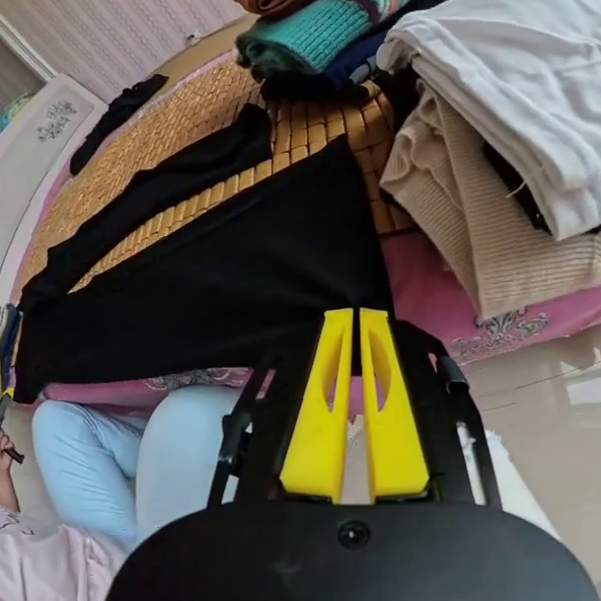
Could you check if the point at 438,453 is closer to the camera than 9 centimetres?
Yes
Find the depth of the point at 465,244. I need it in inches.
5.7 inches
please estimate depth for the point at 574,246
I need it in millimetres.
91 millimetres
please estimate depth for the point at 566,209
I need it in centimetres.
7.1 centimetres
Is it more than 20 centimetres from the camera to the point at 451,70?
No
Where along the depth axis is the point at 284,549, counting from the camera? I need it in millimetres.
40 millimetres
